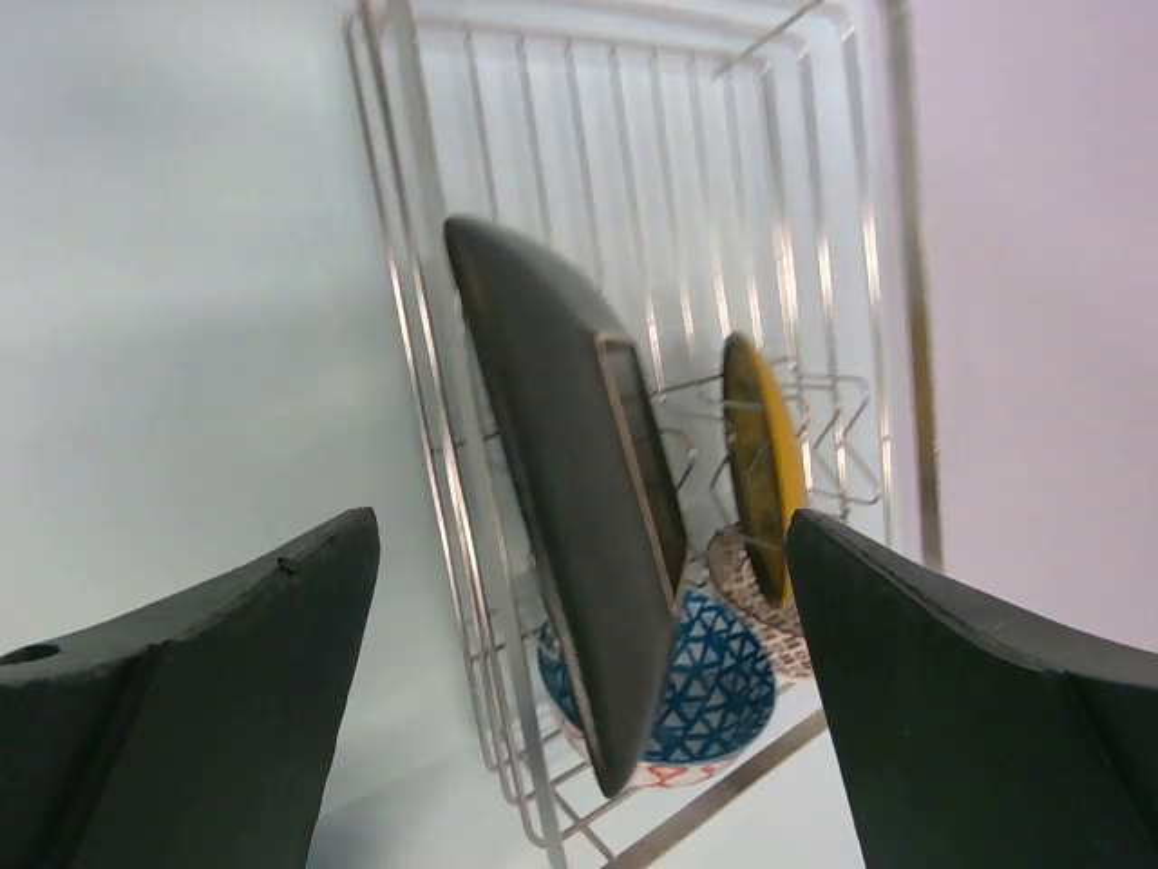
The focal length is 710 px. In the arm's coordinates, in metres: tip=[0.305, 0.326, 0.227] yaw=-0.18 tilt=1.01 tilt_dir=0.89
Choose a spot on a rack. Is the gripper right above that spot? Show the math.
Rack: pixel (690, 145)
Spot straight below the gripper: (309, 460)
Error right in the image ≈ 0.221 m
Error up in the image ≈ 0.176 m
Image right, in the arm's axes = (cos(yaw), sin(yaw)) = (cos(-0.18), sin(-0.18)) = (0.984, -0.179)
Image up, in the arm's axes = (-sin(yaw), cos(yaw)) = (0.179, 0.984)
Move = error right * image right + error up * image up = 0.221 * (0.984, -0.179) + 0.176 * (0.179, 0.984) = (0.249, 0.134) m
New position = tip + move = (0.305, 0.326) + (0.249, 0.134) = (0.554, 0.460) m
Length of the move = sqrt(0.249^2 + 0.134^2) = 0.283 m
Lined up (within 0.02 m)? 0.283 >= 0.02, so no
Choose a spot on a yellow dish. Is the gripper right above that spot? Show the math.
Yellow dish: pixel (766, 460)
Spot straight below the gripper: (309, 460)
Error right in the image ≈ 0.195 m
Error up in the image ≈ -0.005 m
Image right, in the arm's axes = (cos(yaw), sin(yaw)) = (cos(-0.18), sin(-0.18)) = (0.984, -0.179)
Image up, in the arm's axes = (-sin(yaw), cos(yaw)) = (0.179, 0.984)
Move = error right * image right + error up * image up = 0.195 * (0.984, -0.179) + (-0.005) * (0.179, 0.984) = (0.191, -0.040) m
New position = tip + move = (0.305, 0.326) + (0.191, -0.040) = (0.496, 0.286) m
Length of the move = sqrt(0.191^2 + (-0.040)^2) = 0.195 m
Lined up (within 0.02 m)? 0.195 >= 0.02, so no
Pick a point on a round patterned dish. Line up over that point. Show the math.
Round patterned dish: pixel (717, 705)
Spot straight below the gripper: (309, 460)
Error right in the image ≈ 0.167 m
Error up in the image ≈ -0.125 m
Image right, in the arm's axes = (cos(yaw), sin(yaw)) = (cos(-0.18), sin(-0.18)) = (0.984, -0.179)
Image up, in the arm's axes = (-sin(yaw), cos(yaw)) = (0.179, 0.984)
Move = error right * image right + error up * image up = 0.167 * (0.984, -0.179) + (-0.125) * (0.179, 0.984) = (0.142, -0.153) m
New position = tip + move = (0.305, 0.326) + (0.142, -0.153) = (0.447, 0.173) m
Length of the move = sqrt(0.142^2 + (-0.153)^2) = 0.209 m
Lined up to begin with (within 0.02 m)? 0.209 >= 0.02, so no
